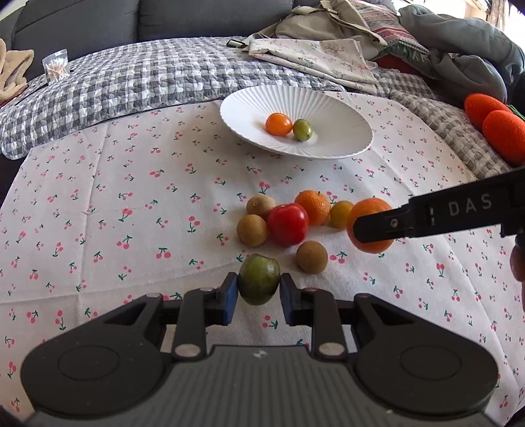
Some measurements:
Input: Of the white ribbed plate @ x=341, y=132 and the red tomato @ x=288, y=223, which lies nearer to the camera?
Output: The red tomato is closer to the camera.
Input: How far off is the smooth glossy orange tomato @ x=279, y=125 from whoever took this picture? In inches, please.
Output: It's roughly 12.6 inches from the lens.
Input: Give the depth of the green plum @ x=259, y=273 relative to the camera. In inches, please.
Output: Its depth is about 5.6 inches.
